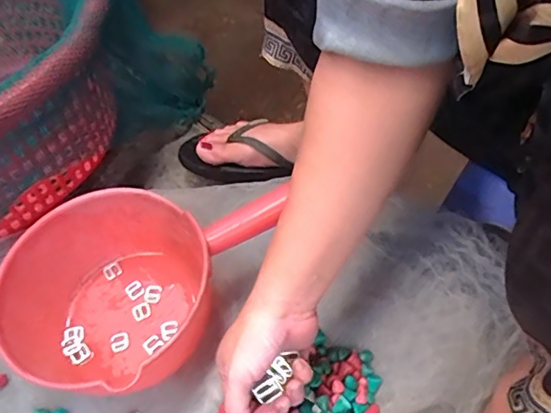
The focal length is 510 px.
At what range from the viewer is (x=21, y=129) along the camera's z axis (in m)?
0.491

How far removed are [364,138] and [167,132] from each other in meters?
0.403

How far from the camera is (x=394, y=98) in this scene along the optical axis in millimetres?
331

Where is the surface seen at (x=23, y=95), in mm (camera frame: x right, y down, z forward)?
(-229, -100, 470)

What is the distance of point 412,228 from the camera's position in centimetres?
56.2

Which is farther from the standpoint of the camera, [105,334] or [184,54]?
[184,54]

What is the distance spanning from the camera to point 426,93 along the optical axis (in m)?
0.333

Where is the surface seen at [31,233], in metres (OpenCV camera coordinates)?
(-0.225, 0.025, 0.478)

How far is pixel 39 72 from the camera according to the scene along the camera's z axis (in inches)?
18.91

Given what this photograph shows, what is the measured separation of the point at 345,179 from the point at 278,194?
0.129 m

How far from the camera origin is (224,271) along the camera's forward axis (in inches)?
20.70

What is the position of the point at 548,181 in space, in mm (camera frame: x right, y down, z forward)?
(109, -10, 204)

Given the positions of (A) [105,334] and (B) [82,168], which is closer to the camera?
(A) [105,334]

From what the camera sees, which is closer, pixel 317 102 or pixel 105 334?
pixel 317 102

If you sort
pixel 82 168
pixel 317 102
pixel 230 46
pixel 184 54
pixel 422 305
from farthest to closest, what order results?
pixel 230 46, pixel 184 54, pixel 82 168, pixel 422 305, pixel 317 102

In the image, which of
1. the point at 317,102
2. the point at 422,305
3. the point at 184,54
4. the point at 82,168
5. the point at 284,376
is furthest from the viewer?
the point at 184,54

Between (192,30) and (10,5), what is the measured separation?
39.7cm

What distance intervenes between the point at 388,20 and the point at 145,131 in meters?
0.442

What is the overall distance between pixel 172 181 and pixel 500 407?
0.436m

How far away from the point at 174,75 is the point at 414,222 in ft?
1.222

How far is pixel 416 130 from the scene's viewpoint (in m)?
0.348

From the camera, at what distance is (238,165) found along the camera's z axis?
0.610 metres

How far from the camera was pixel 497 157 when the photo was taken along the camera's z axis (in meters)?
0.455
